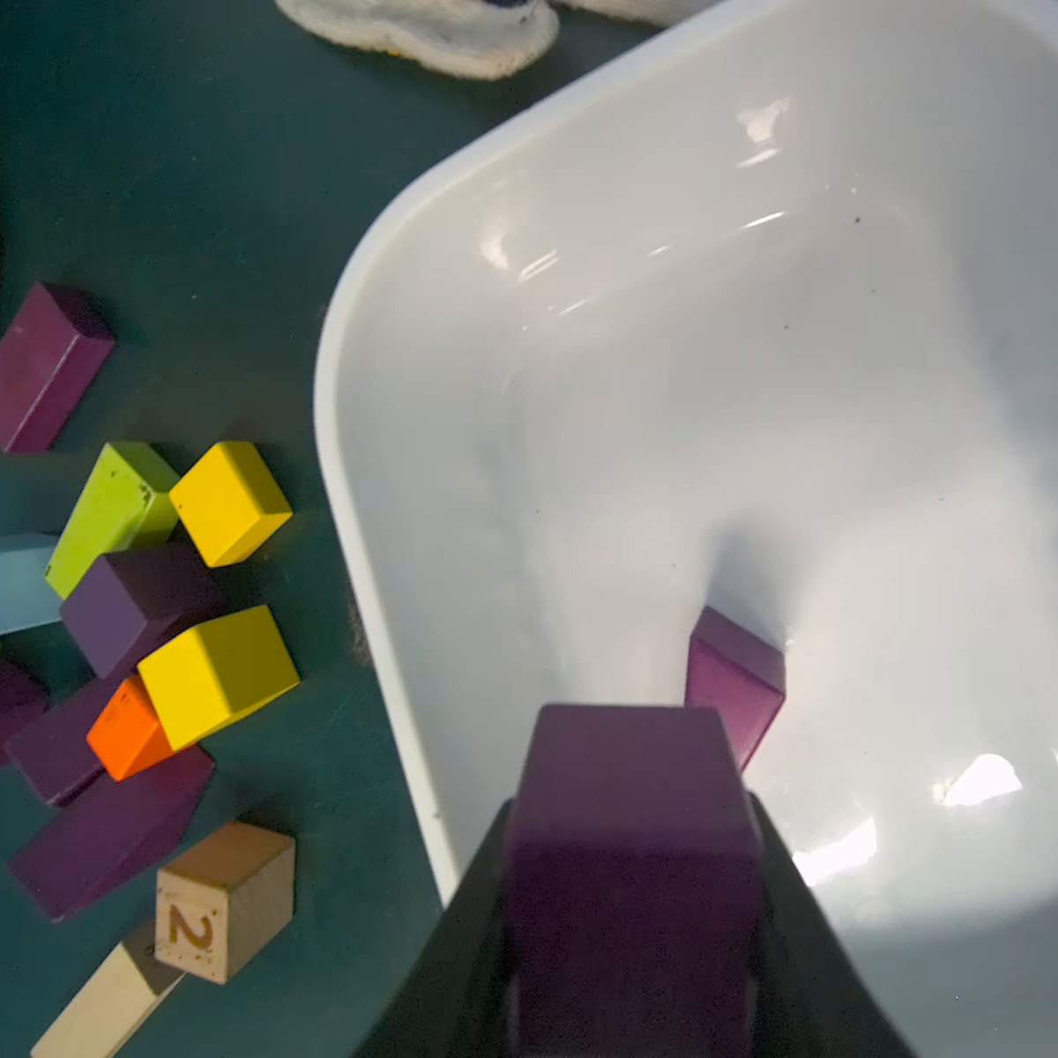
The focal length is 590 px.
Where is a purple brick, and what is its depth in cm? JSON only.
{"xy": [623, 760], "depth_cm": 8.2}
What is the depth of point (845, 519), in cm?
16.3
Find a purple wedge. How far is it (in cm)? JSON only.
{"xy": [734, 679], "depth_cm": 14.2}
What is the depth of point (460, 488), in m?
0.163
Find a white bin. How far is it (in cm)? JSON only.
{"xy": [354, 386], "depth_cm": 13.4}
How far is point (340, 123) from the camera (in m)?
0.203
